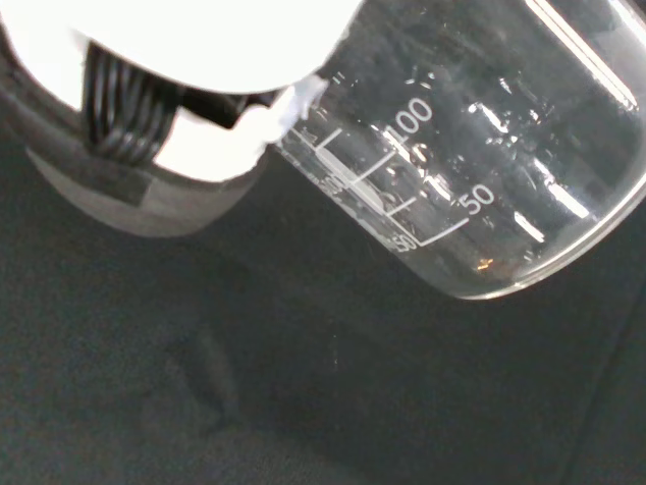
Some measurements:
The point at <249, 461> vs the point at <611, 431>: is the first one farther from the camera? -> Nope.
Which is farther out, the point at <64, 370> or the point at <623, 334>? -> The point at <623, 334>.
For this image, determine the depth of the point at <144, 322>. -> Approx. 10.4 inches.
